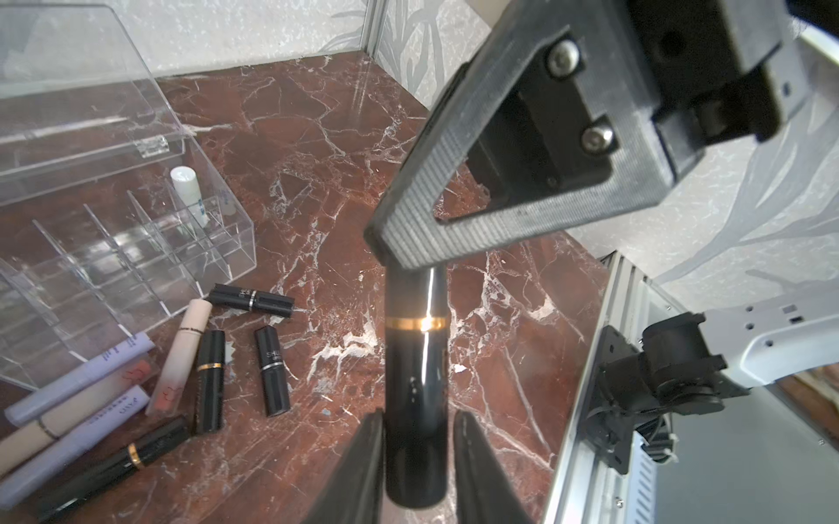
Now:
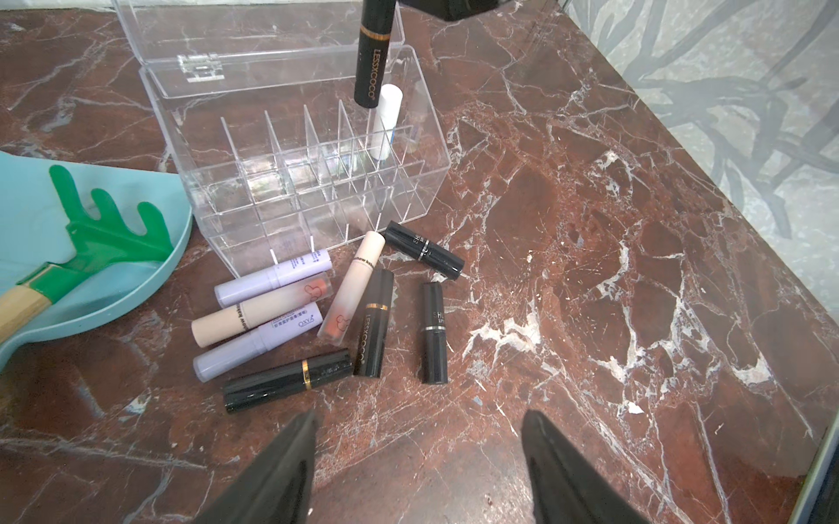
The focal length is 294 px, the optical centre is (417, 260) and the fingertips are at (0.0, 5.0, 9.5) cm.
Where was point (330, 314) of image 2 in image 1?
[157, 390]
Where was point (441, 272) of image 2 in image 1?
[276, 314]
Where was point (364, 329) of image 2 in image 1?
[198, 391]
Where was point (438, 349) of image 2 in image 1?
[277, 383]
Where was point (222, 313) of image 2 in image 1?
[19, 433]
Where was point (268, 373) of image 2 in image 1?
[89, 471]
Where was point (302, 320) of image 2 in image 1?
[124, 406]
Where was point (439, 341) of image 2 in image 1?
[277, 375]
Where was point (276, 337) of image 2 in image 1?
[94, 433]
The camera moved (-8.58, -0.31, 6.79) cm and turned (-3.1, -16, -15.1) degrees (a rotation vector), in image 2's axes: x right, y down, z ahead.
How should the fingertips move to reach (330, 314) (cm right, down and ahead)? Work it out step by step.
Same point in image 1: (157, 390)
Lens distortion: small
With the camera's turn undone = (157, 390) rotated by (3.1, 16, 15.1) degrees = (262, 302)
Shift in x = 262 - 330 = -68 px
Pixels from centre = 262 - 417 = -155 px
Depth = (focal length * move right - pixels from centre * move ahead) / shift = (294 * (-8.58) - (-155) * 6.79) / (-68) = (-2522.52 - (-1052.45)) / (-68) = -1470.07 / (-68) = 21.6 cm
Right of the camera ≈ -6.4 cm
Down from the camera ≈ 3.7 cm
From the fingertips = (right, down, depth) - fingertips = (-6.4, 3.7, 21.6) - (0.0, 5.0, 9.5) = (-6.4, -1.3, 12.1) cm
Between the fingers? no
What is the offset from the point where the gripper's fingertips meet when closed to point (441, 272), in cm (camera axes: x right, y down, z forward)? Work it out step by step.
Same point in image 1: (276, 314)
Lens distortion: small
With the camera's turn undone = (276, 314) rotated by (3.1, 16, 15.1) degrees = (361, 269)
Shift in x = 361 - 441 = -80 px
Pixels from centre = 361 - 417 = -56 px
Depth = (focal length * move right - pixels from centre * move ahead) / shift = (294 * (-8.58) - (-56) * 6.79) / (-80) = (-2522.52 - (-380.24)) / (-80) = -2142.28 / (-80) = 26.8 cm
Right of the camera = (x - centre x) * depth / focal length = (441 - 417) * 26.8 / 294 = 2.2 cm
Down from the camera = (y - centre y) * depth / focal length = (272 - 260) * 26.8 / 294 = 1.1 cm
From the fingertips = (right, down, depth) - fingertips = (2.2, 1.1, 26.8) - (0.0, 5.0, 9.5) = (2.2, -3.9, 17.3) cm
Between the fingers? no
